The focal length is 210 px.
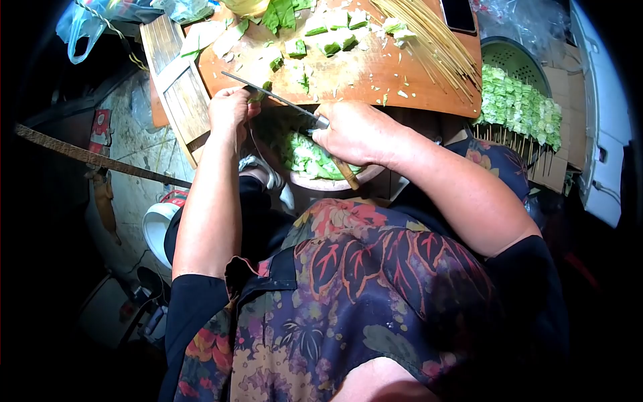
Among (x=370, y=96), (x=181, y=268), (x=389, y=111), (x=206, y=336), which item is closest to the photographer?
(x=206, y=336)

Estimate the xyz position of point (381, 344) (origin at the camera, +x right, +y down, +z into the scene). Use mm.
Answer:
(45, 118, 125)

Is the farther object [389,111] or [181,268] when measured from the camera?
[389,111]

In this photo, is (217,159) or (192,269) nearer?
(192,269)

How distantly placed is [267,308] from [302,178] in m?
0.388

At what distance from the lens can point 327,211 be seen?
292mm

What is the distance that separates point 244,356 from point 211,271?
11.0cm

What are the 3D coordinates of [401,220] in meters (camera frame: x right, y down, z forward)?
(0.108, 0.038, 0.271)

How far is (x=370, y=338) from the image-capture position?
5.02 inches

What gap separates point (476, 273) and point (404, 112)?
0.417m

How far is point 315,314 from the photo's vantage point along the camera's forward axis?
14.7 centimetres

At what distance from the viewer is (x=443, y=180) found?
18.1cm

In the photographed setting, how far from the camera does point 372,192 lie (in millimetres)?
711

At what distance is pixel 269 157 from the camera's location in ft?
1.688

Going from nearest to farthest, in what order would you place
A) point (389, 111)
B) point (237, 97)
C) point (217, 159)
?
point (217, 159) < point (237, 97) < point (389, 111)

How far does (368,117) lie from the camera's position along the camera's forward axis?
211mm

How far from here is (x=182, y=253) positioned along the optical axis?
0.187 meters

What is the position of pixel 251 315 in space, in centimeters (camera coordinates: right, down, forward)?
(-6.8, 11.5, 16.0)

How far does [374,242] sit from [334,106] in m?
0.156

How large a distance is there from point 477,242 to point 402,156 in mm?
135

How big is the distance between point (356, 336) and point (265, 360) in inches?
3.02

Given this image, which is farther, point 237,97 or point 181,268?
point 237,97

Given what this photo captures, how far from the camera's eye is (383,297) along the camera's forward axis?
124 millimetres
